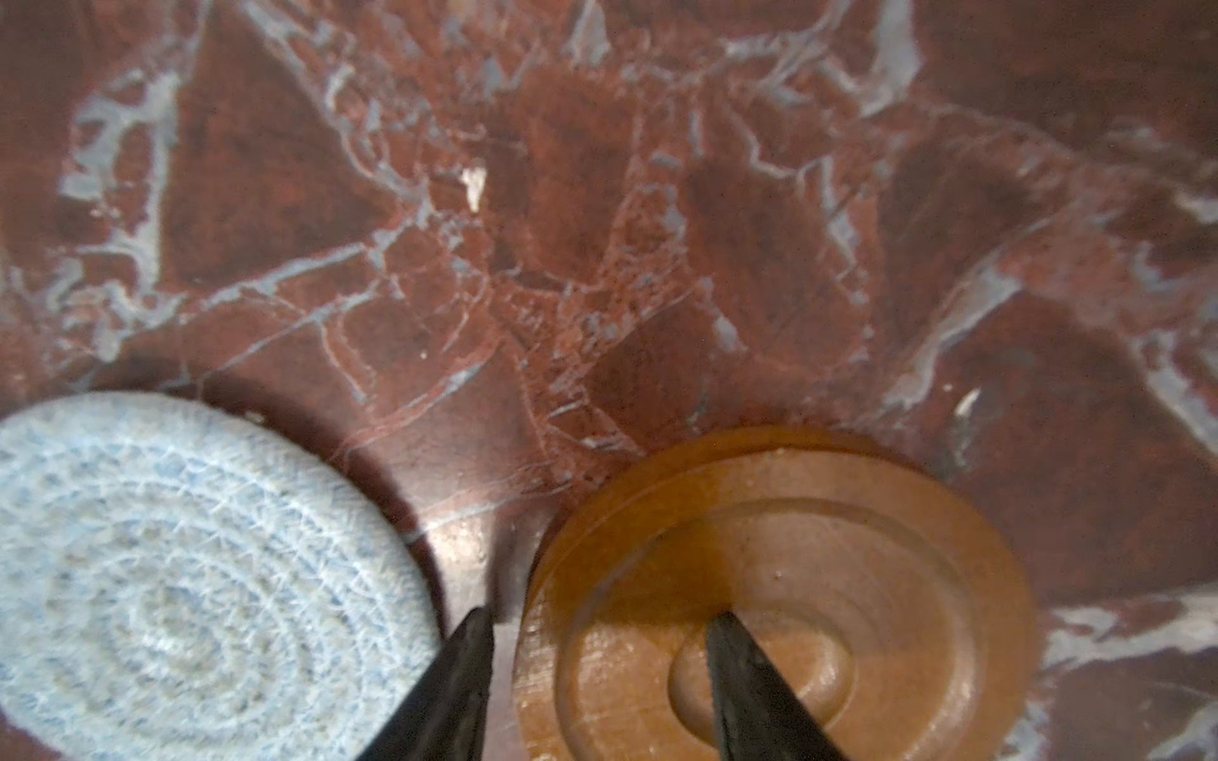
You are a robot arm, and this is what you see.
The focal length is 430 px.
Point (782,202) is 0.0 cm above the tabletop.
